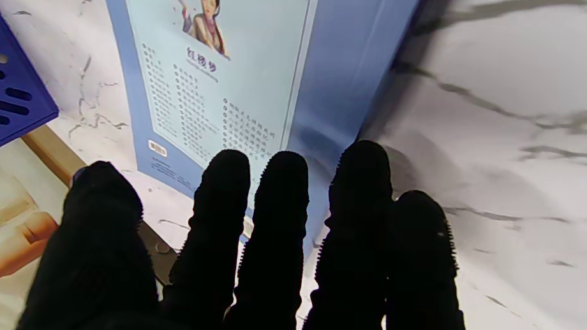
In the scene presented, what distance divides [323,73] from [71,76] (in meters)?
0.289

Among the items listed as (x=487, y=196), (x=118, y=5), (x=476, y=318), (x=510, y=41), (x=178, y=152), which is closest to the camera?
(x=510, y=41)

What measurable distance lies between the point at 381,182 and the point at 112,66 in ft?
0.699

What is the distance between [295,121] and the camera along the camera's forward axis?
0.477ft

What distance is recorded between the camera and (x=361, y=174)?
0.354 ft

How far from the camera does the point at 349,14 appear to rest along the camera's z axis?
0.347 feet

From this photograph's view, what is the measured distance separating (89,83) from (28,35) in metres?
0.112

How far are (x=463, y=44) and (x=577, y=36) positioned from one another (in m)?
0.022

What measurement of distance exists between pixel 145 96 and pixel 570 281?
23.1cm

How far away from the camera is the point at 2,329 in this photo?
483 mm

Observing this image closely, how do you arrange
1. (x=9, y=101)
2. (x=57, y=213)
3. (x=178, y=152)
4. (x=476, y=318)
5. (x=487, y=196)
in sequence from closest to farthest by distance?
1. (x=487, y=196)
2. (x=476, y=318)
3. (x=178, y=152)
4. (x=9, y=101)
5. (x=57, y=213)

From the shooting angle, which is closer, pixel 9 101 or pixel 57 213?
pixel 9 101

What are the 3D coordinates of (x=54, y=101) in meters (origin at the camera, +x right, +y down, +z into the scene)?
(-0.297, -0.079, 0.410)

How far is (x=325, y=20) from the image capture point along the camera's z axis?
11.2 centimetres

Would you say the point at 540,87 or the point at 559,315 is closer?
the point at 540,87

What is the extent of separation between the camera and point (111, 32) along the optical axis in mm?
209

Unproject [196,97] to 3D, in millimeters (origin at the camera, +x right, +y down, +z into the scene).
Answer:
(-53, -36, 186)

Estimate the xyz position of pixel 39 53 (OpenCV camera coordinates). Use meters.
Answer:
(-0.260, -0.115, 0.338)

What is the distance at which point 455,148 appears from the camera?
10.9 cm

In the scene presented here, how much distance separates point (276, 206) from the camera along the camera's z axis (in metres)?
0.117

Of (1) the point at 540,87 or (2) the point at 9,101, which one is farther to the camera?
(2) the point at 9,101

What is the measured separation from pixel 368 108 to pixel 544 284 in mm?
78

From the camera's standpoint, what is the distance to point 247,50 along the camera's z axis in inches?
5.52
